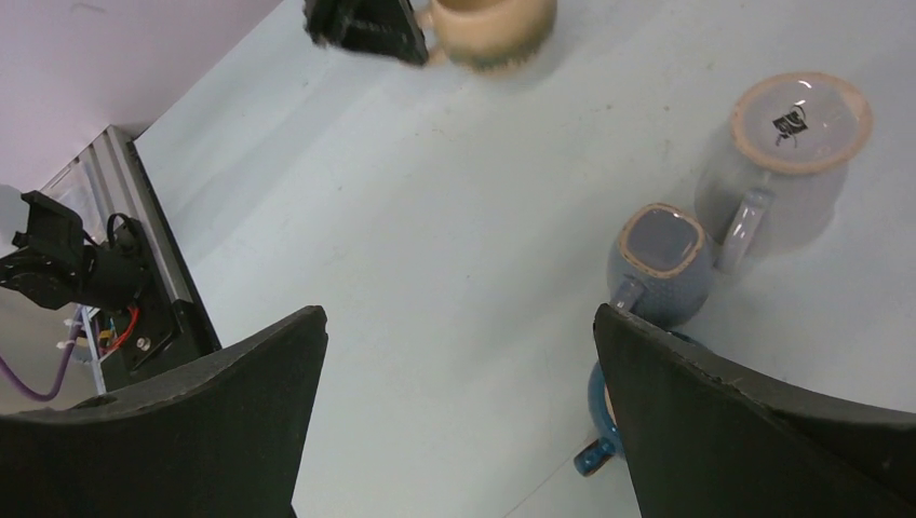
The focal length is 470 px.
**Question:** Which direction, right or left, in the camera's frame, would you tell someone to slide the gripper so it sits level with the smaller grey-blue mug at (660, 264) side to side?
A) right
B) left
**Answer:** A

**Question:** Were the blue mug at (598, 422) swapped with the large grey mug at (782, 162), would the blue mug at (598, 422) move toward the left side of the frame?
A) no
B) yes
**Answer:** A

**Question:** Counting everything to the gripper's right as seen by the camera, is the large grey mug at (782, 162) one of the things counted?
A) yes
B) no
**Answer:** A

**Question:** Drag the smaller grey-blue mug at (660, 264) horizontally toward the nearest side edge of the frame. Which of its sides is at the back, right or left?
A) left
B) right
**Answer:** A

